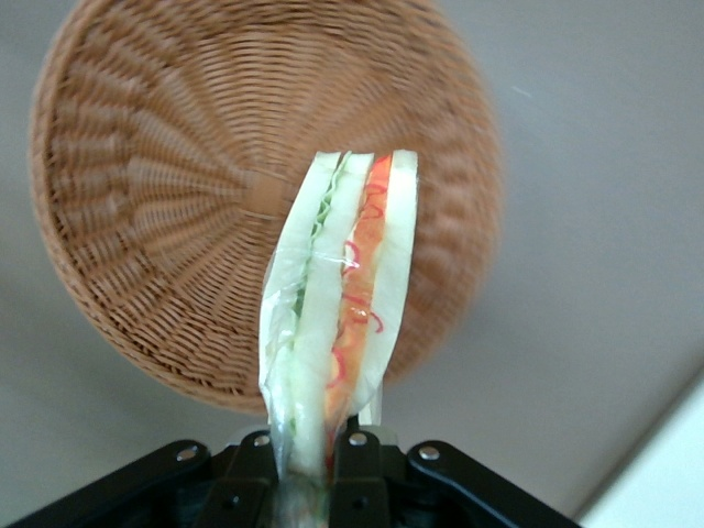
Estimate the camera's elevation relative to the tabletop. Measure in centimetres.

approx. 31.1 cm

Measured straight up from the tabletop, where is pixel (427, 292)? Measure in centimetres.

approx. 3.5 cm

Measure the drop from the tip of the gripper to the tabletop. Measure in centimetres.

approx. 16.6 cm

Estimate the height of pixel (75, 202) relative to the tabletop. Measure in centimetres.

approx. 3.7 cm

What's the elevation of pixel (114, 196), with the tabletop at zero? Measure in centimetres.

approx. 1.7 cm

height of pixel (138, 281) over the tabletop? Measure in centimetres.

approx. 2.2 cm

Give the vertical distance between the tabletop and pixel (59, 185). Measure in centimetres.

approx. 4.5 cm

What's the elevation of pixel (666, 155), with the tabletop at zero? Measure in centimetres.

approx. 0.0 cm

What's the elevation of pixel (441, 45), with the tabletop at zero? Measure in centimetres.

approx. 5.6 cm

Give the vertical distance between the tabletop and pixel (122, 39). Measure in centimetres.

approx. 3.7 cm

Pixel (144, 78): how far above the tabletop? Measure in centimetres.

approx. 1.8 cm

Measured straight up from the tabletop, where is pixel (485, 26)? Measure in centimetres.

approx. 0.0 cm

